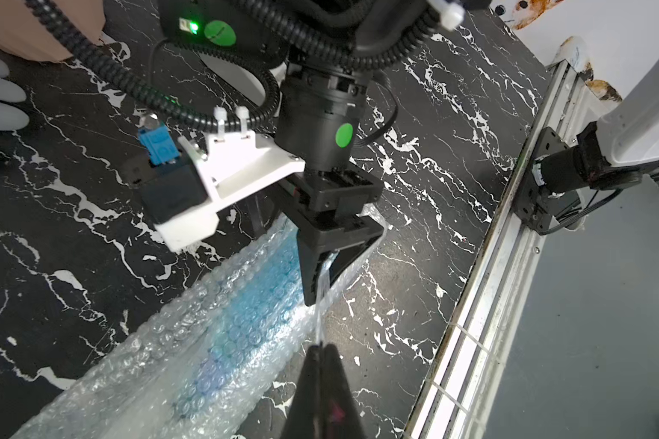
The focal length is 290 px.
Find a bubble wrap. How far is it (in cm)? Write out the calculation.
Position in the image: (168, 395)
Endpoints: (143, 324), (234, 432)
Apparent size = sqrt((234 - 143)^2 + (432 - 324)^2) = 141 px
Real size ≈ 11.8 cm
Depth = focal length * real size / apparent size = 290 * 11.8 / 141 = 24.3 cm
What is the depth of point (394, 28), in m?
0.117
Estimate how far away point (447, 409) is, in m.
0.341
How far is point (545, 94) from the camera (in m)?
0.558
